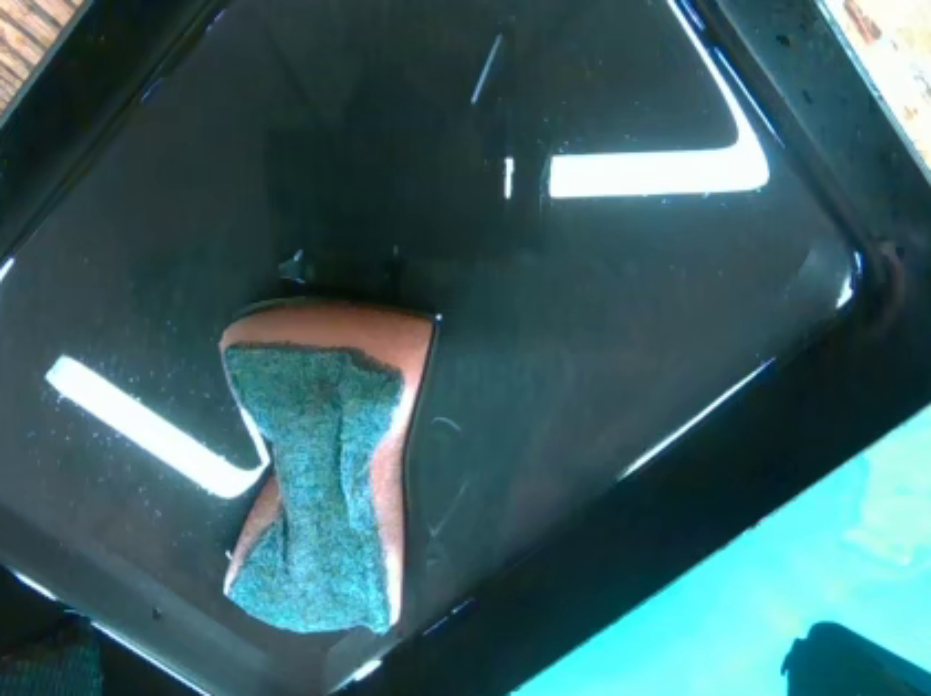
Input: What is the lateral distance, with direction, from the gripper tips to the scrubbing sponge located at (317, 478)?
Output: 33 mm to the left
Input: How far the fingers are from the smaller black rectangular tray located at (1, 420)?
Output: 174 mm
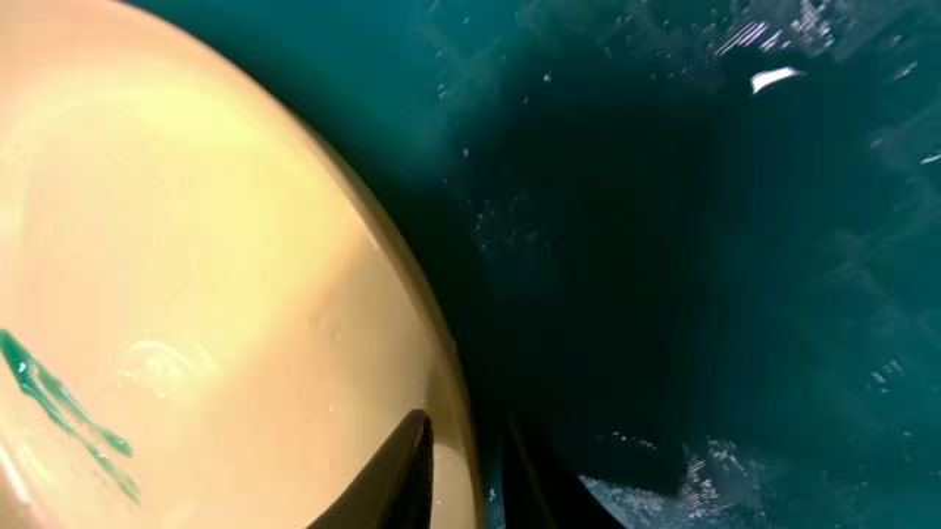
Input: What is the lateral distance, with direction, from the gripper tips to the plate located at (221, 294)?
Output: 54 mm to the left
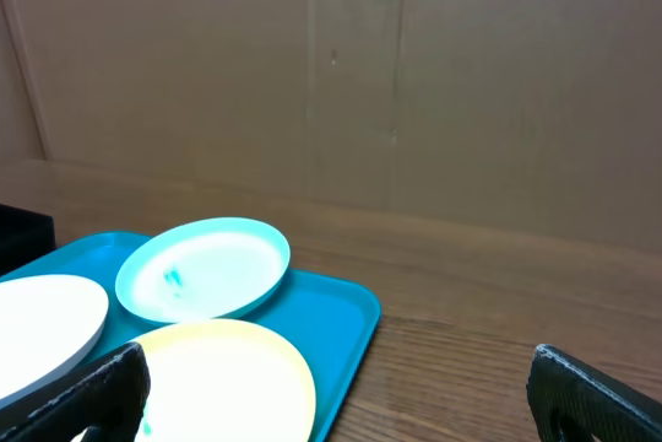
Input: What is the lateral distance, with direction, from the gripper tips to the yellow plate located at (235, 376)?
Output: 84 mm to the left
